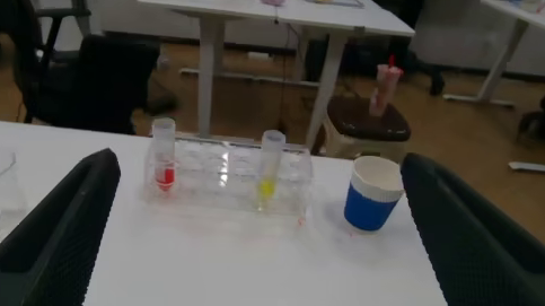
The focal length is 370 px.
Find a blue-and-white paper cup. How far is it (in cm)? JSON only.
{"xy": [377, 186], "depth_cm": 47.4}
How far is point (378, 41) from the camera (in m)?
3.14
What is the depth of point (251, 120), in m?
2.28
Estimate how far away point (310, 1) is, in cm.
180.7
